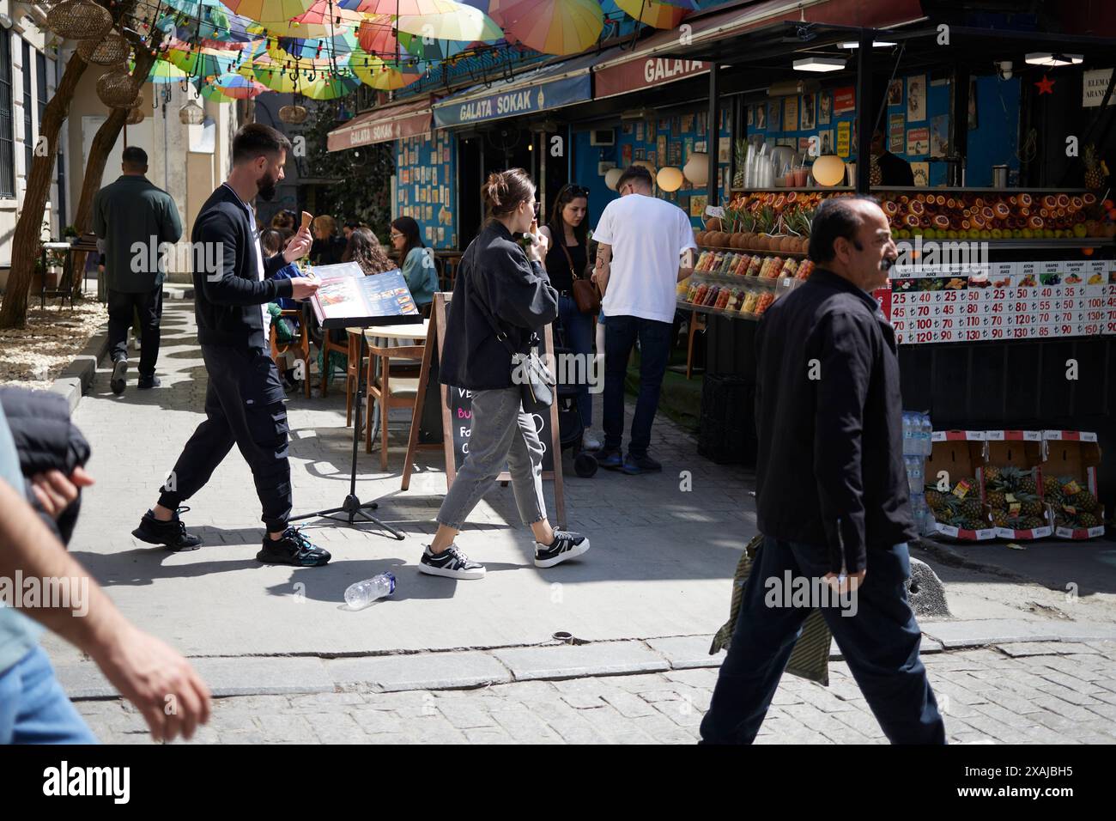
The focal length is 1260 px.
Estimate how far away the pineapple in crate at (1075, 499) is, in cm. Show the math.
Endpoints: (1048, 501), (1099, 501)
Real span ≈ 31.1 cm
Span in the image = 1099 - 1048 = 51 px
Depth = focal length * real span / span in the image = 1260 * 31.1 / 51 = 768.4 cm
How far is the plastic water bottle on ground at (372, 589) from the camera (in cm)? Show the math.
Endpoints: (344, 601), (395, 582)
Real span ≈ 25.3 cm
Span in the image = sqrt((395 - 344)^2 + (601 - 582)^2) = 54 px
Depth = focal length * real span / span in the image = 1260 * 25.3 / 54 = 590.3 cm
